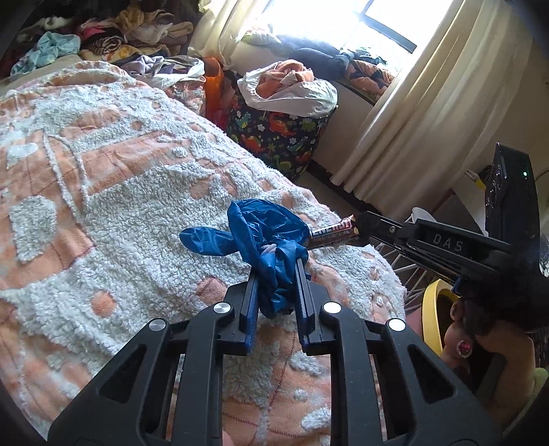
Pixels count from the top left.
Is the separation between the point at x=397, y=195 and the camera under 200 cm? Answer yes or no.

yes

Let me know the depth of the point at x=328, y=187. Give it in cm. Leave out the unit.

137.8

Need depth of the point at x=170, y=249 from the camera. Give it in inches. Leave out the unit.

5.1

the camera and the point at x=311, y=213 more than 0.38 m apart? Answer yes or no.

no

